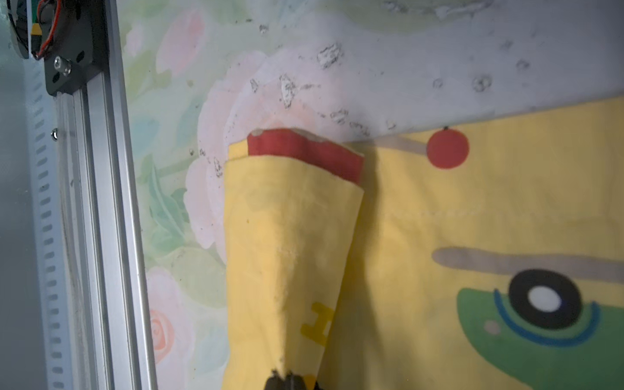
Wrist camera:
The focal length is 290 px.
Comparing pixel (151,285) with pixel (1,264), the nearer to the camera is pixel (151,285).
Pixel (218,333) sits deeper in the scene than pixel (464,3), by 2.8 centimetres.
Ranking pixel (538,359) and pixel (383,61) by depth, the farther comes out as pixel (383,61).
In camera coordinates, pixel (382,111) has a depth of 13.3 centimetres.
The distance from pixel (151,285) to pixel (218,333) is 6.0 centimetres.
